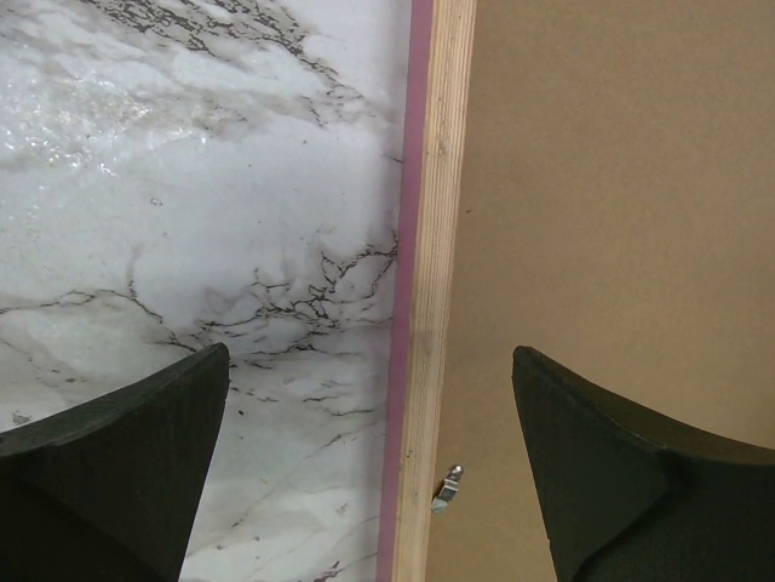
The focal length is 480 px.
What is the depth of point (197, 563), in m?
0.192
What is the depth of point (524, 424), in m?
0.137
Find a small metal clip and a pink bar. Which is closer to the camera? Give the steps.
Small metal clip: pixel (451, 485), depth ≈ 21.5 cm
Pink bar: pixel (405, 229), depth ≈ 18.2 cm
Comparison: 18.2 < 21.5
Closer: pink bar
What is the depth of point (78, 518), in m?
0.077
